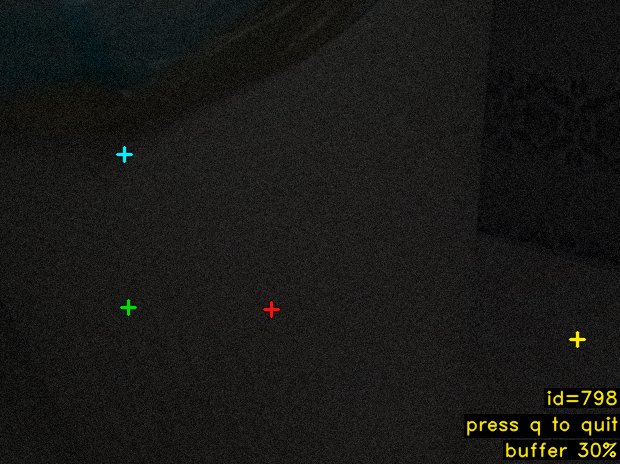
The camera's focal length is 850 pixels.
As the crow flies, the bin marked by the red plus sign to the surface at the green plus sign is 2.1 in.
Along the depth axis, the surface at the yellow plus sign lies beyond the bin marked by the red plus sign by 8.9 in.
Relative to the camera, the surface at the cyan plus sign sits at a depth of 10.7 in.
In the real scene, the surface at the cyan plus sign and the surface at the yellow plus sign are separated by 14.6 in, point to point.
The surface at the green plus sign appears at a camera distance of 12.4 in.
